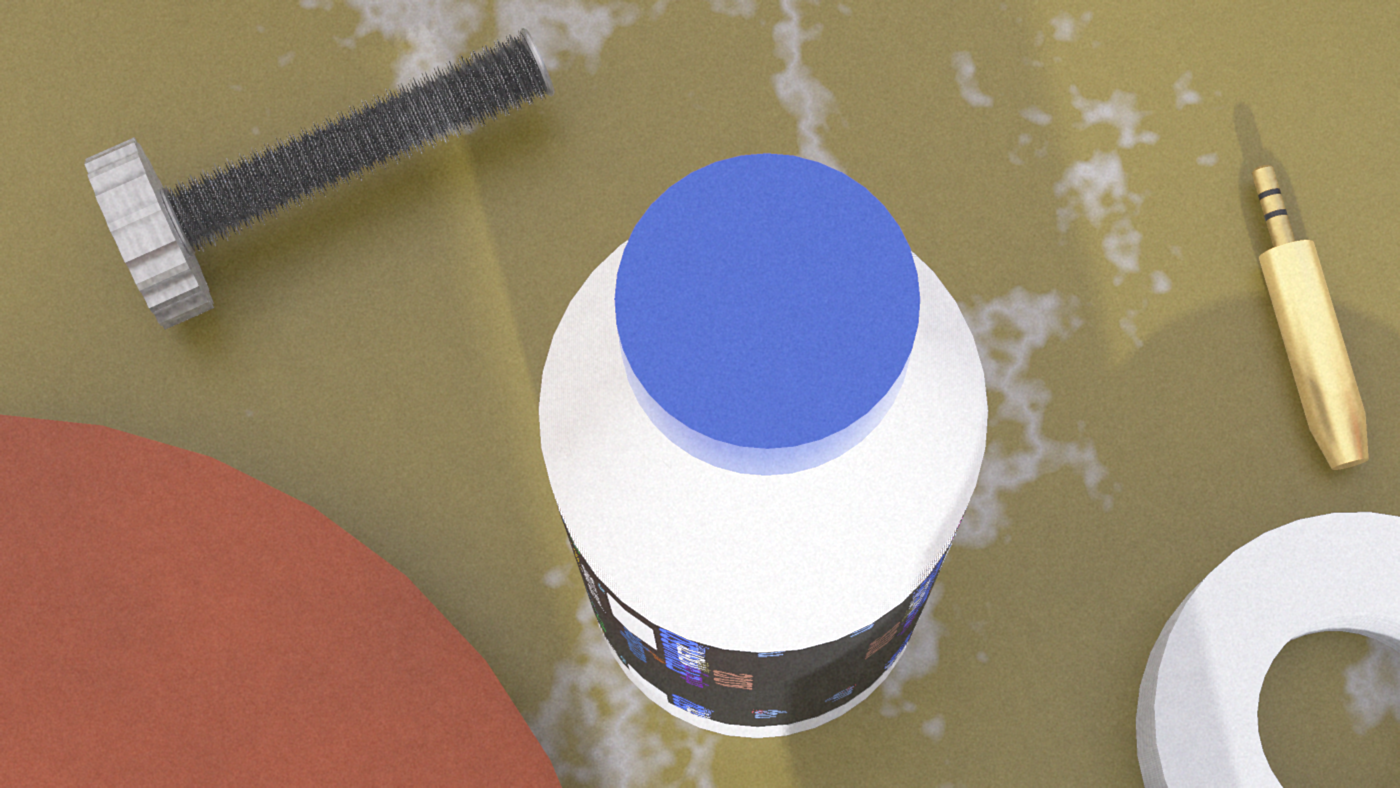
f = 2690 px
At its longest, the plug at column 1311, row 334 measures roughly 2.0 inches.
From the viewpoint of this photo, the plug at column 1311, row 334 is 16.3 inches away.
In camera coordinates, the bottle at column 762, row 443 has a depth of 10.2 inches.
